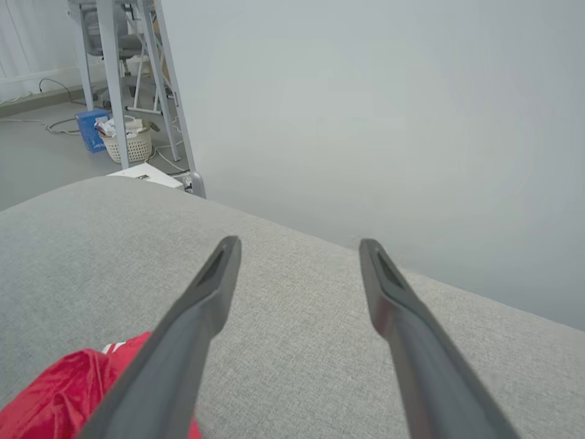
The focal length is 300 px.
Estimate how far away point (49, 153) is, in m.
1.771
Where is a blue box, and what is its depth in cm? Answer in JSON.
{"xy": [86, 117], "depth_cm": 164.3}
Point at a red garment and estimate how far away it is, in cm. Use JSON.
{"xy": [49, 410], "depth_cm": 17.8}
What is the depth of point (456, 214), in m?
0.471
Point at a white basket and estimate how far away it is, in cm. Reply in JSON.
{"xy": [138, 144], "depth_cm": 150.4}
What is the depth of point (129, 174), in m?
1.052
